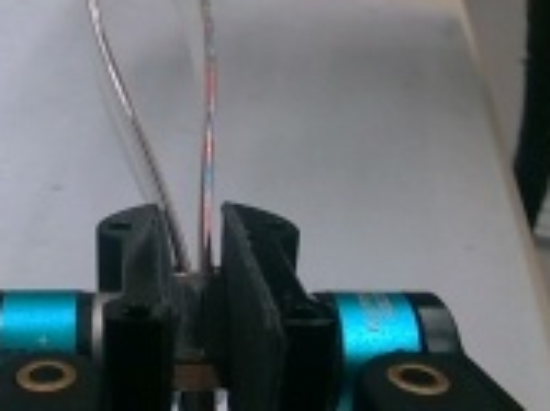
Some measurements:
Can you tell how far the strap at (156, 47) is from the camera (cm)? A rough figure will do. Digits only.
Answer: 33
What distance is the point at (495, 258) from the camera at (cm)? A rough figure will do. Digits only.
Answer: 27
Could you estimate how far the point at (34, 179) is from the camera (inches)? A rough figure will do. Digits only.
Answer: 10
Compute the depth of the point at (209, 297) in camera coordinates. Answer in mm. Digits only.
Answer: 117
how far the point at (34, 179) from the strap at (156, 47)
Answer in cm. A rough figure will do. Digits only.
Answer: 10
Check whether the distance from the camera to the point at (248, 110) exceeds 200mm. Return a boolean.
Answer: True
